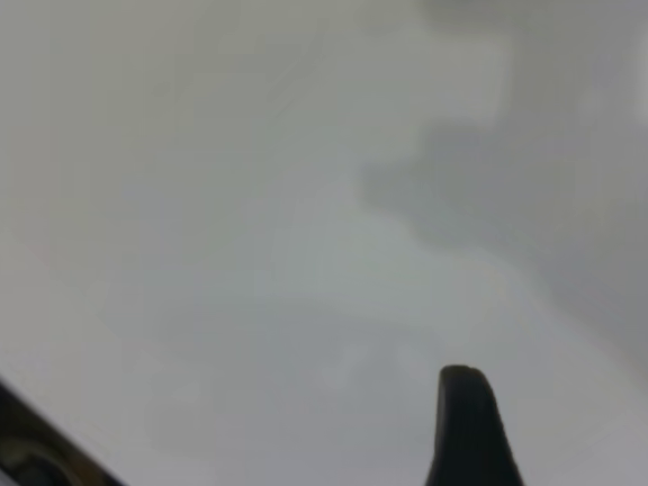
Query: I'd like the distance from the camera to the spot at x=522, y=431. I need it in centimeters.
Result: Approx. 36.2 centimeters.
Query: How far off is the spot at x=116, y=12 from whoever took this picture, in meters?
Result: Approx. 0.351 meters.
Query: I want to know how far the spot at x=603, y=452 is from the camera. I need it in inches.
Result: Approx. 13.9 inches.
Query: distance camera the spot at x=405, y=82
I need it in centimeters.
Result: Approx. 31.9 centimeters.
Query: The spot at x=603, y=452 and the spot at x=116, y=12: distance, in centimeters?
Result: Approx. 33.3 centimeters.
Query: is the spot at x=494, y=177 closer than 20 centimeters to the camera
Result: No.
